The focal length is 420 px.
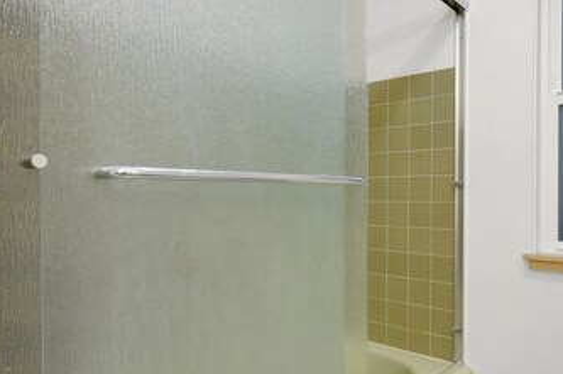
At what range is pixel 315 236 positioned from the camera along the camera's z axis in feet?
3.58

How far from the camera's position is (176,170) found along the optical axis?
2.69 feet

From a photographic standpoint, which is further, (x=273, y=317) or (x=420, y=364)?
(x=420, y=364)

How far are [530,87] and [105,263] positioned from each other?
1557 mm

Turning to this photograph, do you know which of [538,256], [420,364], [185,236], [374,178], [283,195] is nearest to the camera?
[185,236]

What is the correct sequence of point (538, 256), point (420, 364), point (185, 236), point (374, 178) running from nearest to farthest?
point (185, 236)
point (538, 256)
point (420, 364)
point (374, 178)

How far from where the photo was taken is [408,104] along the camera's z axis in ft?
6.45

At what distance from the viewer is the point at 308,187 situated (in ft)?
3.53

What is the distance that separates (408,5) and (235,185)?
1545 mm

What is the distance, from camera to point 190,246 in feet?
2.80

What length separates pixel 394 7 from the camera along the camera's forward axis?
6.69 feet

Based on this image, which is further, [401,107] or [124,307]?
[401,107]

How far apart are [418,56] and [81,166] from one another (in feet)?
5.38

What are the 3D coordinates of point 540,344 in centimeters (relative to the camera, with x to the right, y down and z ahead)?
(101, 61, 145)

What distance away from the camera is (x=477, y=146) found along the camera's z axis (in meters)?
1.67

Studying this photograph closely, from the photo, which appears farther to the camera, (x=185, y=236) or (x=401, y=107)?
(x=401, y=107)

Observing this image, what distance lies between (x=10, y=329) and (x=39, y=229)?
14cm

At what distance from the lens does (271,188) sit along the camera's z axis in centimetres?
99

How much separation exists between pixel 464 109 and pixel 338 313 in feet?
3.63

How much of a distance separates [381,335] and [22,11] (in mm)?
1906

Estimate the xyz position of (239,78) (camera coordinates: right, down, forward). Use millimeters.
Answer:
(-77, -228, 927)

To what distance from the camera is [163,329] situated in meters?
0.81

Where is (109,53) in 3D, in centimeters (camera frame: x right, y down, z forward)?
(-27, -22, 76)
